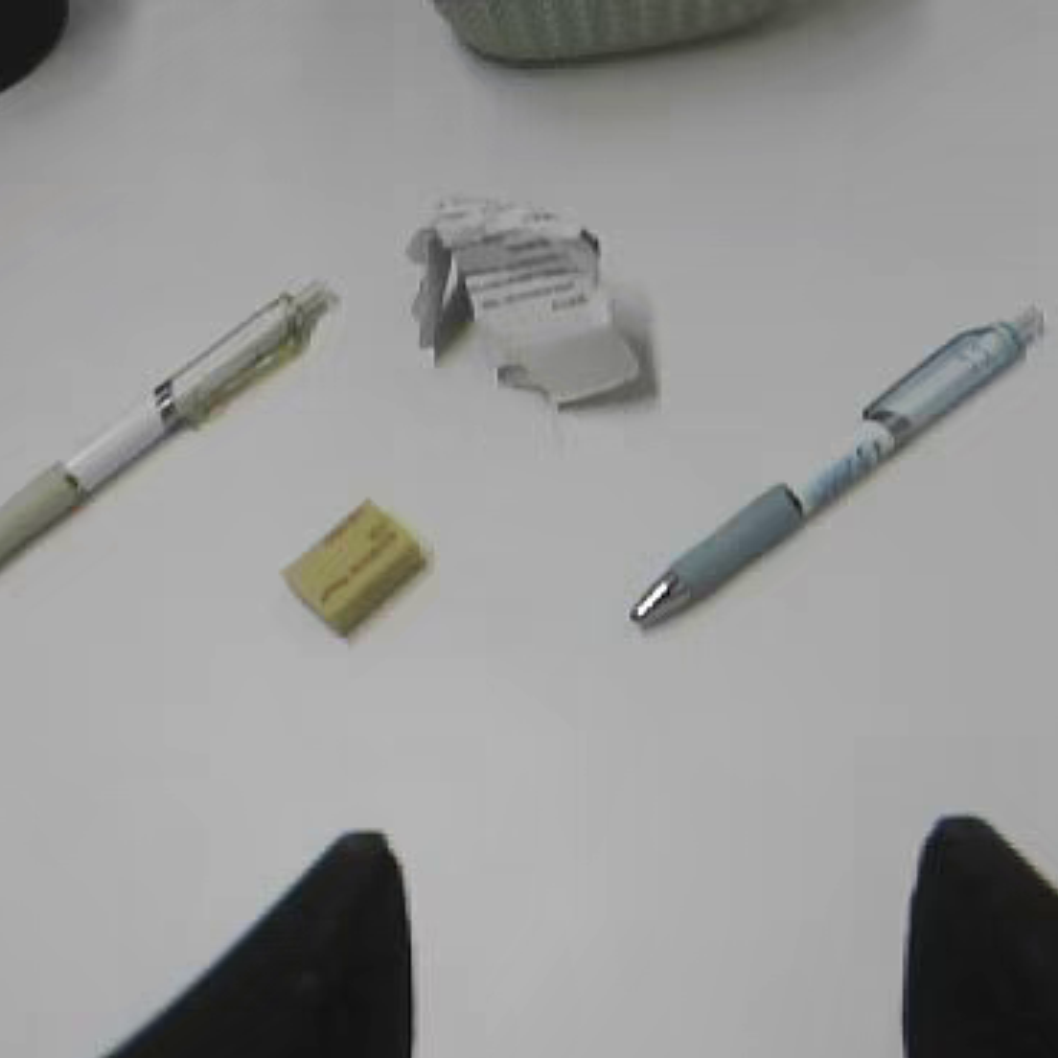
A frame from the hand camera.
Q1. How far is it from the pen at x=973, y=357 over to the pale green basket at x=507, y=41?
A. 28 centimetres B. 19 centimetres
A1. B. 19 centimetres

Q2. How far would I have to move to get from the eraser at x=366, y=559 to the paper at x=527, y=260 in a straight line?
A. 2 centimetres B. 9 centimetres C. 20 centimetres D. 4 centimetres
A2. B. 9 centimetres

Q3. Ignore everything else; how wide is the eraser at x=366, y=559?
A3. 2 centimetres

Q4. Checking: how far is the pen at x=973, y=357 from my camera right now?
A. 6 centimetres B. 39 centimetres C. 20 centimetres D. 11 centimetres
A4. B. 39 centimetres

